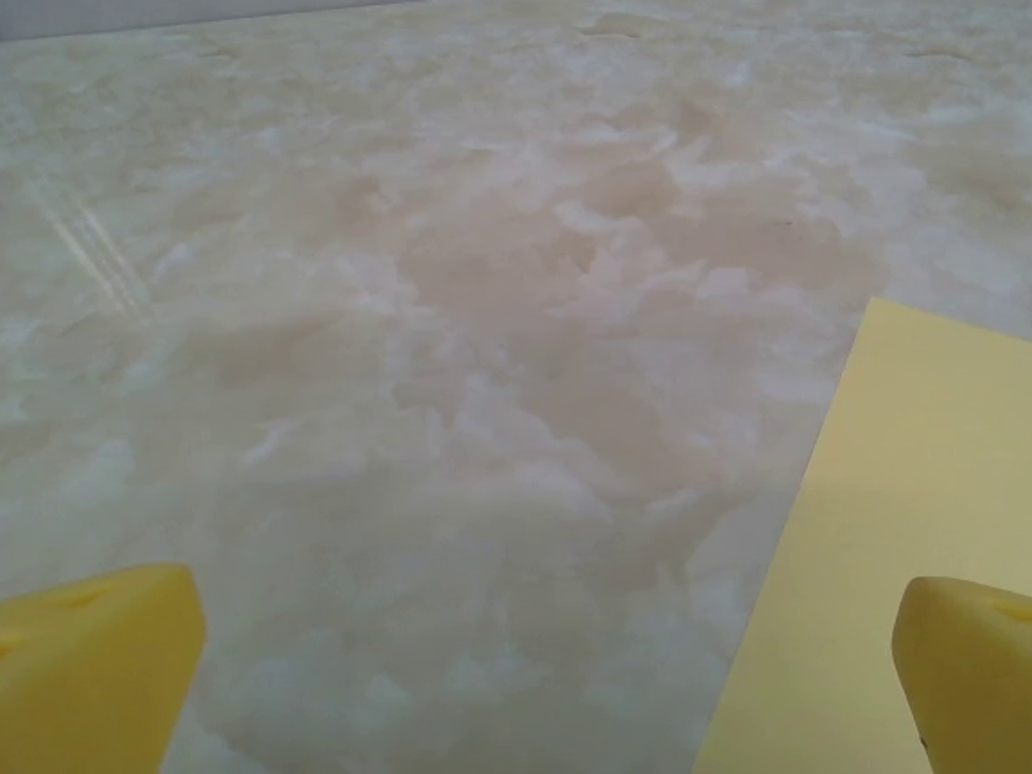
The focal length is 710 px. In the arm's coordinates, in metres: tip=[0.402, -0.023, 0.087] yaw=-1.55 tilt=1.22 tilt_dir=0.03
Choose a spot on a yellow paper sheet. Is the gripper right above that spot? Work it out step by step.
Yellow paper sheet: pixel (971, 458)
Where the gripper would land: (555, 759)
Error right in the picture ≈ 0.113 m
Error up in the picture ≈ 0.071 m
Picture right, in the arm's axes = (cos(yaw), sin(yaw)) = (cos(-1.55), sin(-1.55)) = (0.021, -1.000)
Picture up, in the arm's axes = (-sin(yaw), cos(yaw)) = (1.000, 0.021)
Move = error right · picture right + error up · picture up = 0.113 · (0.021, -1.000) + 0.071 · (1.000, 0.021) = (0.073, -0.112) m
New position = tip + move = (0.402, -0.023) + (0.073, -0.112) = (0.475, -0.135) m
Length of the move = √(0.073² + (-0.112)²) = 0.134 m
Lined up (within 0.02 m)? 0.134 ≥ 0.02, so no
